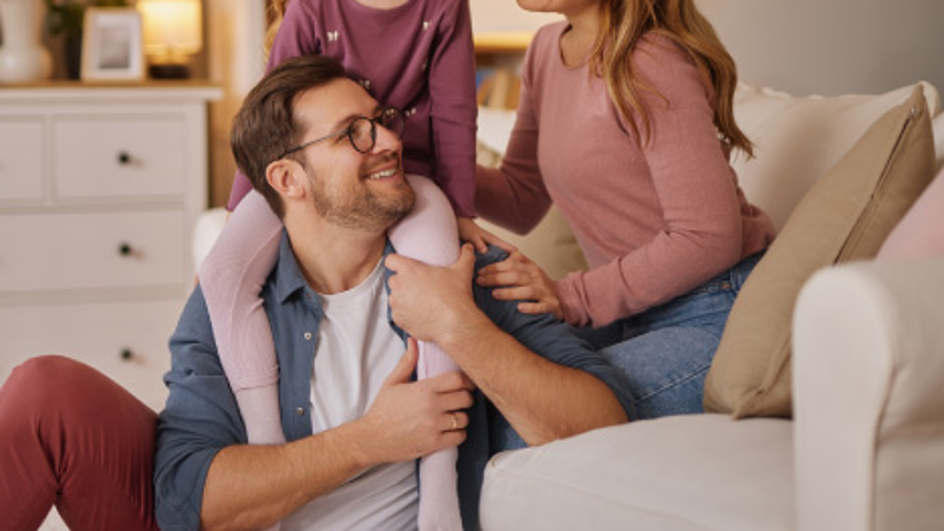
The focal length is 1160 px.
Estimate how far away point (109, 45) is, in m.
3.492
